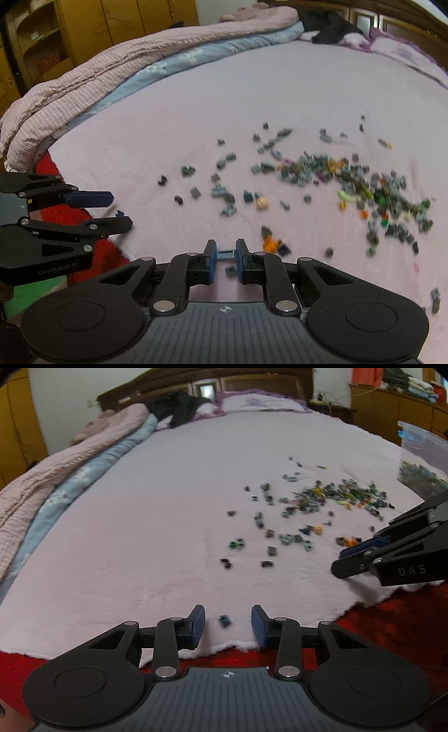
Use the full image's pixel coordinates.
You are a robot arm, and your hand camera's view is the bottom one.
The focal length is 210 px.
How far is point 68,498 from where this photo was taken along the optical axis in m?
0.468

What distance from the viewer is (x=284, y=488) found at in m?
0.318

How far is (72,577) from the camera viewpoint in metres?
0.237

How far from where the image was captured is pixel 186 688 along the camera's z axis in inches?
2.04

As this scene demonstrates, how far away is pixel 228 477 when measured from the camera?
0.370m

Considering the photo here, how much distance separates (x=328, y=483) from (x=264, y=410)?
1.392 m

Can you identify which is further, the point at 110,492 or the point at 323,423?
the point at 323,423

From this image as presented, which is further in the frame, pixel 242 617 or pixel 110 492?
pixel 110 492

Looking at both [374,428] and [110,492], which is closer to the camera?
[110,492]

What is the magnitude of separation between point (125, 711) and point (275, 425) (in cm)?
96.2

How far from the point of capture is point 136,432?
102.7cm

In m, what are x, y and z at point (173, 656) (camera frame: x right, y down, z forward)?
(-0.020, 0.035, 0.067)

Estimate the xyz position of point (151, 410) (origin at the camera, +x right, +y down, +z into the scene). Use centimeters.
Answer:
(-63.2, -120.2, 128.1)

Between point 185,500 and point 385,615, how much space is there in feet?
1.037

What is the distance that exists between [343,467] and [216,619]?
41.3 cm

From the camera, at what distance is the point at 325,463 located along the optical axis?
1.294ft

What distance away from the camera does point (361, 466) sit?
0.380m
